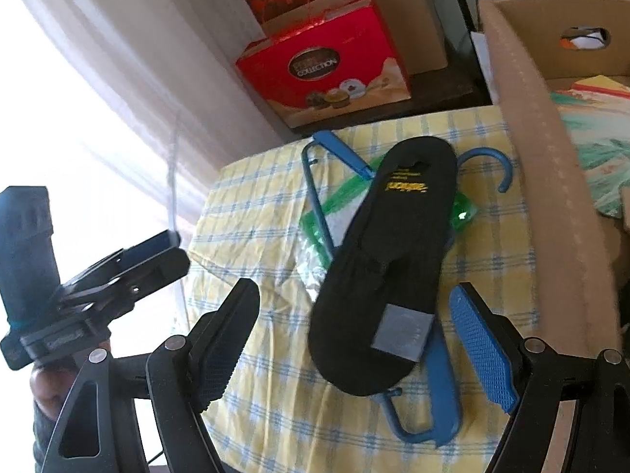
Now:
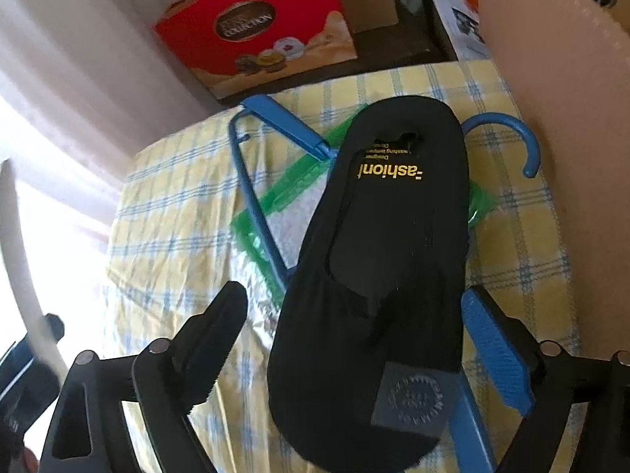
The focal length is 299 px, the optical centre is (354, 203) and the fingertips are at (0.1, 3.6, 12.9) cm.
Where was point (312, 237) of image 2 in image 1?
[352, 227]
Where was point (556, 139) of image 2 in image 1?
[527, 168]
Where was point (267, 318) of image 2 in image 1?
[317, 281]
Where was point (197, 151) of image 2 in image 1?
[276, 169]
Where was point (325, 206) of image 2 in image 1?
[362, 208]
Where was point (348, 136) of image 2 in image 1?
[382, 163]
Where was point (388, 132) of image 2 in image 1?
[406, 161]
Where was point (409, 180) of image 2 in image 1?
[418, 192]
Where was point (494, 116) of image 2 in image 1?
[484, 150]
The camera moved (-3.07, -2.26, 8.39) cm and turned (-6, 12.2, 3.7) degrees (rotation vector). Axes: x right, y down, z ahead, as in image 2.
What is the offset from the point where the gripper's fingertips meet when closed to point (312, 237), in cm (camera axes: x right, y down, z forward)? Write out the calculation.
Same point in image 1: (352, 227)
Lens distortion: small
With the camera's turn undone = (352, 227) rotated by (6, -12.2, -3.7) degrees = (288, 198)
Shift in y = 198 − 237 = -39 px
Pixels from centre = 198 − 203 = -5 px
Depth = (focal length × move down − pixels from centre × move ahead) / shift = (299 × (-2.26) − (-5) × 8.39) / (-39) = (-675.74 − (-41.95)) / (-39) = -633.79 / (-39) = 16.3 cm
Right of the camera = (x − centre x) × depth / focal length = (312 − 354) × 16.3 / 299 = -2.3 cm
Down from the camera = (y − centre y) × depth / focal length = (237 − 203) × 16.3 / 299 = 1.9 cm
From the fingertips = (right, down, depth) − fingertips = (-2.3, 1.9, 16.3) − (0.1, 3.6, 12.9) = (-2.4, -1.7, 3.4) cm
Between the fingers? no
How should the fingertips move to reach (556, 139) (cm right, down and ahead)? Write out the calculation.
Same point in image 1: (527, 168)
Lens distortion: too large to triangulate
Depth ≈ 13.8 cm
Right of the camera ≈ 11.4 cm
Down from the camera ≈ -3.6 cm
From the fingertips = (right, down, depth) − fingertips = (11.4, -3.6, 13.8) − (0.1, 3.6, 12.9) = (11.3, -7.2, 0.9) cm
Between the fingers? no
